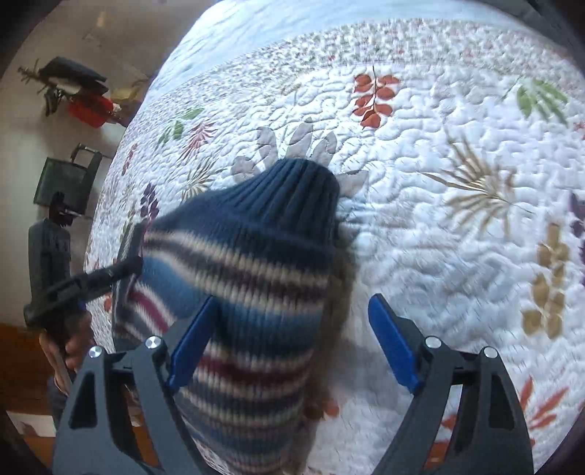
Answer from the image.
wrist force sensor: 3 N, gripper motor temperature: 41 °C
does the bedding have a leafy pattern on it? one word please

yes

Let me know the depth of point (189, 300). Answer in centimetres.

around 12.1 centimeters

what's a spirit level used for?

checking if a surface is level

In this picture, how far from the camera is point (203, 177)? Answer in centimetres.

around 25.7 centimeters

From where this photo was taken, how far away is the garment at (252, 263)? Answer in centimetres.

around 11.9 centimeters

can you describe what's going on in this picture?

a dark striped knit item is lying bunched up on a white quilted bedspread printed with colourful leaves. two black gripper fingers with blue tips reach in from the bottom edge. on the left there's another black device with a hand near it, and some clutter on the floor behind.

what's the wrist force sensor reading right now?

the wrist force sensor reads 3 N.

